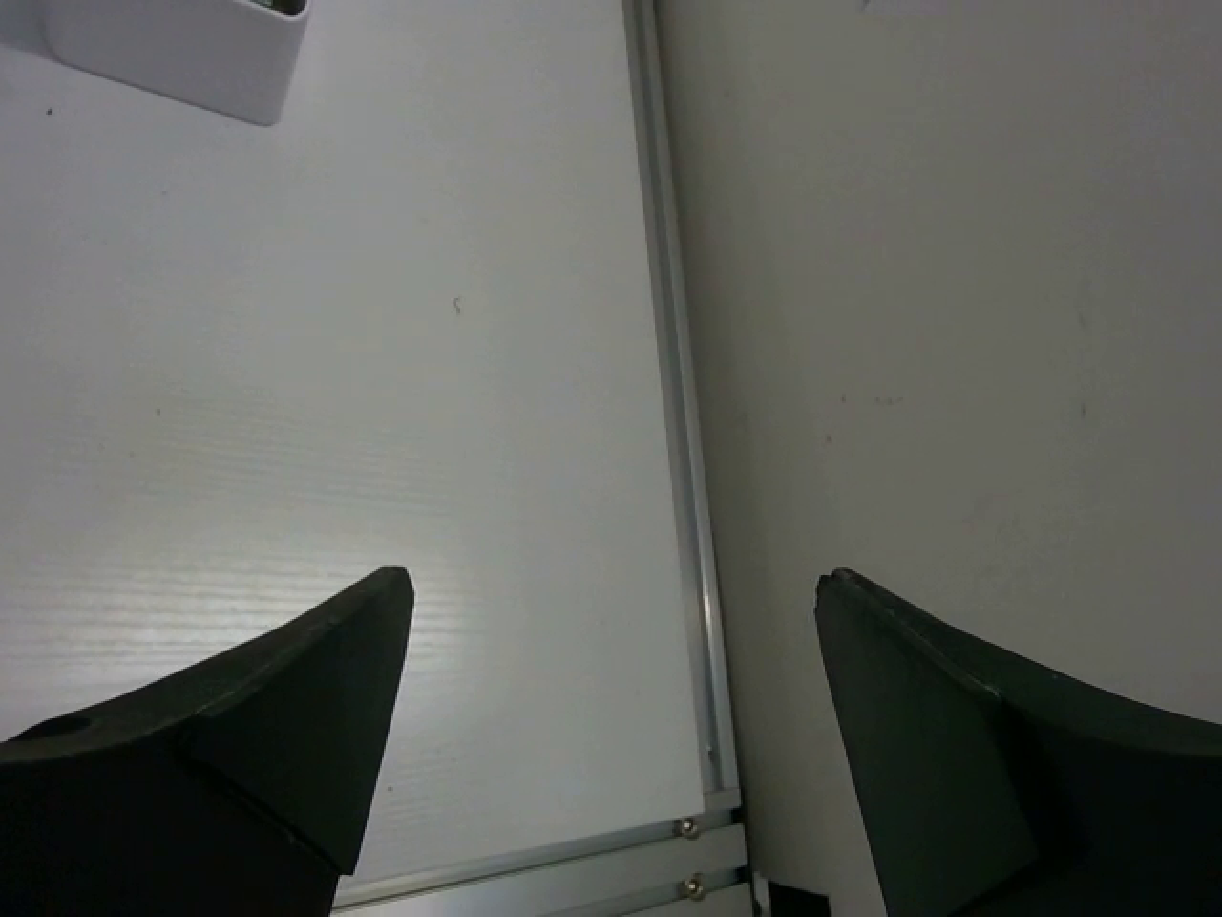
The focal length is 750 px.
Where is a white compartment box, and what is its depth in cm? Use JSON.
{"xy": [222, 56], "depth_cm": 31.6}
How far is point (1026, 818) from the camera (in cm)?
7.2
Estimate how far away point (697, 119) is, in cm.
53.3
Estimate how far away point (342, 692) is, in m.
0.111
